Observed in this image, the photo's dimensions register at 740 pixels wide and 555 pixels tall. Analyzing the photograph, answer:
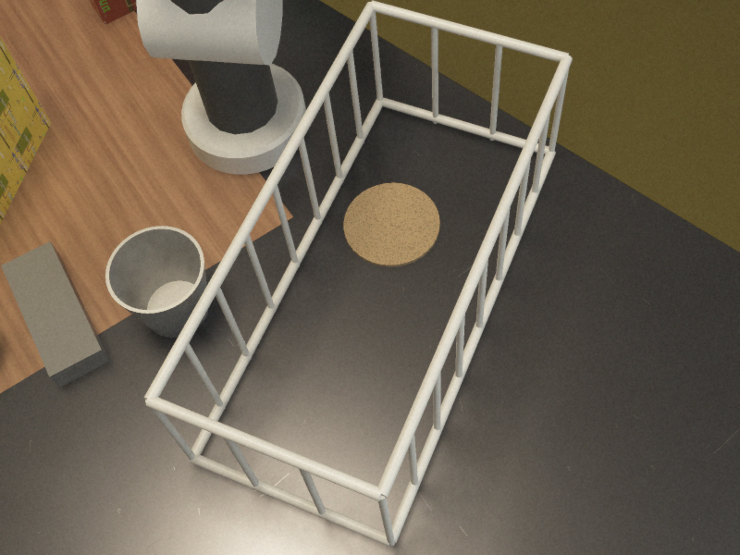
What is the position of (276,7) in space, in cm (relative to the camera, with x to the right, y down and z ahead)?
(-8.2, -23.6, 82.4)

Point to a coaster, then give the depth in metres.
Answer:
(391, 225), 0.886 metres

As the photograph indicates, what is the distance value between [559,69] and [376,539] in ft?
1.347

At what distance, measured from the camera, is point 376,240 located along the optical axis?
87.9 centimetres

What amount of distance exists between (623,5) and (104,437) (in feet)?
5.088

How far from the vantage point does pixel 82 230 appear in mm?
911

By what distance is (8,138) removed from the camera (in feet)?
2.976

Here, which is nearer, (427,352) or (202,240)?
(427,352)

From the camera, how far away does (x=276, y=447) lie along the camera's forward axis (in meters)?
0.645

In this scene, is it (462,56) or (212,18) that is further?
(462,56)

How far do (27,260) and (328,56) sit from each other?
37.0cm

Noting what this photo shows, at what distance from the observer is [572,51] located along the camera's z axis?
1914 mm

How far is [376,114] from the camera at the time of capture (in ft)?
3.094

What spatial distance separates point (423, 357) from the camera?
2.703ft

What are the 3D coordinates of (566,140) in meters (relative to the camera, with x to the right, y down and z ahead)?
(0.378, -0.264, 1.811)

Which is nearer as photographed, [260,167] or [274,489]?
[274,489]

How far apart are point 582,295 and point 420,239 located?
0.511 feet

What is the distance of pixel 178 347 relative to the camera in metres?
0.685

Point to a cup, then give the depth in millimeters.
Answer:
[158, 277], 862 millimeters
